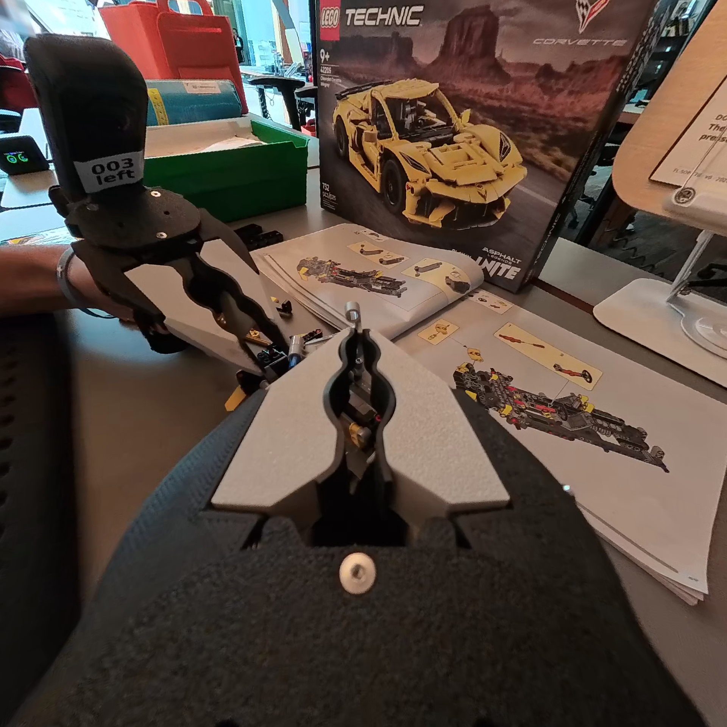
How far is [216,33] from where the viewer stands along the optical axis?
1.017 metres

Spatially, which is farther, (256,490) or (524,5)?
(524,5)

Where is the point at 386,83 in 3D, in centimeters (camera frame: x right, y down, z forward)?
(2.8, -34.4, 37.5)

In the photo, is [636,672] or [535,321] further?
[535,321]

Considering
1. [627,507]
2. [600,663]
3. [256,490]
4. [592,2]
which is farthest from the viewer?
[592,2]

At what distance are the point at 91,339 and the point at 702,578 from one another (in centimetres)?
50.1

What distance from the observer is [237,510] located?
0.063 meters

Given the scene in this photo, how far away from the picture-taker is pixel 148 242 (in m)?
0.198

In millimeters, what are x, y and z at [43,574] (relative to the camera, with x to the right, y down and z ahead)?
(-163, 107, 155)

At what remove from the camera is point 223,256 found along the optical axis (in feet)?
0.714

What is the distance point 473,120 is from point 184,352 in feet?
1.260

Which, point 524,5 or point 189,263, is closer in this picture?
point 189,263

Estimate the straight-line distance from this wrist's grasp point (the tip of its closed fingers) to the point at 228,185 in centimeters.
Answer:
45.6

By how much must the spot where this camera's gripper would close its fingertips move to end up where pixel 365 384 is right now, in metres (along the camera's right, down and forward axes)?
(0.002, 0.033, 0.113)

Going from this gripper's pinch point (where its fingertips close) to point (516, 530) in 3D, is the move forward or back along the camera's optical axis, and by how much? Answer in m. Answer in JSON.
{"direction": "back", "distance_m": 0.093}

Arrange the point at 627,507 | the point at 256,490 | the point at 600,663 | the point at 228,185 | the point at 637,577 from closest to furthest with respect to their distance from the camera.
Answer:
the point at 600,663, the point at 256,490, the point at 637,577, the point at 627,507, the point at 228,185

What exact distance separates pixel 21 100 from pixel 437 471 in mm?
3426

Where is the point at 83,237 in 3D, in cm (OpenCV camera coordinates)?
(-17.0, -7.6, 18.5)

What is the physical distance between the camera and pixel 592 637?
0.043m

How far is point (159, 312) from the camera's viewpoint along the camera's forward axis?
0.183 meters

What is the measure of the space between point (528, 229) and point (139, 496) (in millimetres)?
429

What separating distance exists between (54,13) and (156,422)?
184.23 inches

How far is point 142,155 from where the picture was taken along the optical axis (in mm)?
196

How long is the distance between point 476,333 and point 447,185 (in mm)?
199

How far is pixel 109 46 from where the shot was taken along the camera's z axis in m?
0.148

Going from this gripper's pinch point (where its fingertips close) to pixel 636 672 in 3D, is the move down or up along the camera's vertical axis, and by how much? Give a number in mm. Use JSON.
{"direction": "down", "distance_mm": 58}

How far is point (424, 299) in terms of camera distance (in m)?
0.332
